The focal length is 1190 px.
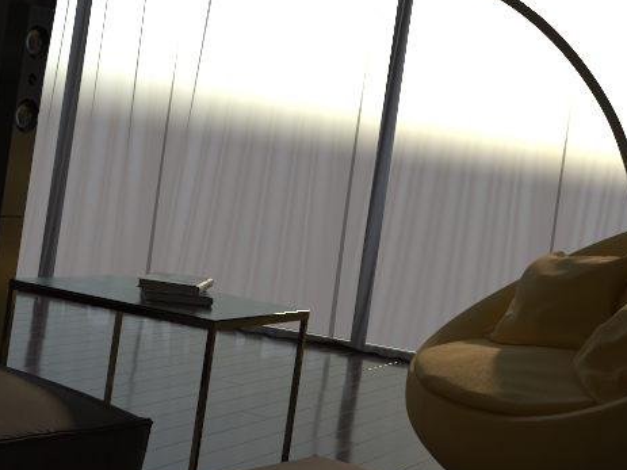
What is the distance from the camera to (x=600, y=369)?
3.30 m

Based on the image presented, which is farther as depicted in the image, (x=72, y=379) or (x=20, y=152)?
(x=72, y=379)

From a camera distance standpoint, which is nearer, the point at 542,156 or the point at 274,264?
the point at 542,156

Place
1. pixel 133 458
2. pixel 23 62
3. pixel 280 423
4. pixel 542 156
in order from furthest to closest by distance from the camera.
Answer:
pixel 542 156 > pixel 280 423 > pixel 23 62 > pixel 133 458

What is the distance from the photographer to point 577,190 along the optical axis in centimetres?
576

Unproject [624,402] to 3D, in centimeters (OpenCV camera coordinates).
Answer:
(79, 43, 298)

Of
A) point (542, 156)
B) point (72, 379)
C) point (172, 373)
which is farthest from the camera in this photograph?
point (542, 156)

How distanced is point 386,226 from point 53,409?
378 centimetres

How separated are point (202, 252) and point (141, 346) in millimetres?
1024

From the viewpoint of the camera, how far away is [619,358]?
3.28m

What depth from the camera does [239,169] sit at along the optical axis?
21.2 feet

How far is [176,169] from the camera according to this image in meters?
6.61

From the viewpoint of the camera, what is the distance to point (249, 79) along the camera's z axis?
6415 millimetres

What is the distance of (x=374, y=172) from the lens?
20.0 feet

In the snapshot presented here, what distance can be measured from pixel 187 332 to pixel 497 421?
10.4 feet

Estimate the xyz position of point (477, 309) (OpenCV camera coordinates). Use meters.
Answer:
(0.60, 0.27, 4.35)

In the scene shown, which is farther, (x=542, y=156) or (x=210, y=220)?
(x=210, y=220)

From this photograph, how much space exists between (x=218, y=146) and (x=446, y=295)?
1496 millimetres

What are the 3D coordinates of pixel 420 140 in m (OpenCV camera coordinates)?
(0.55, -0.48, 6.07)

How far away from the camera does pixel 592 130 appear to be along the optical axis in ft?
18.8

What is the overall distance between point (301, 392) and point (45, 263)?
7.89 feet

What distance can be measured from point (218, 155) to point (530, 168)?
173 centimetres

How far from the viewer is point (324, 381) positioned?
529 centimetres
